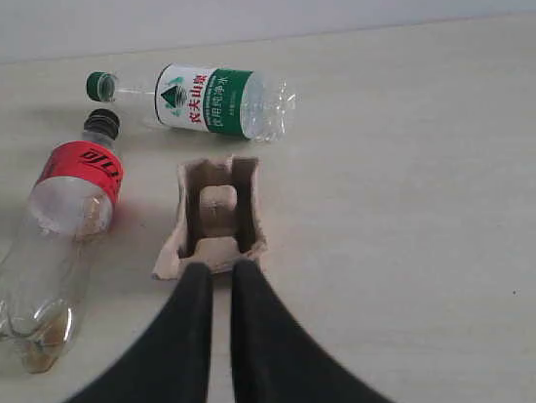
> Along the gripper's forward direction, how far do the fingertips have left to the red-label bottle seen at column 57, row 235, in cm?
21.2 centimetres more.
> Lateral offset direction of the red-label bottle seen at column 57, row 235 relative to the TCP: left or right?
I'm going with left.
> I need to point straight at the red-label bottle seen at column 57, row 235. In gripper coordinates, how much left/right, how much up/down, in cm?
Go 11.7 centimetres left and 9.7 centimetres down.
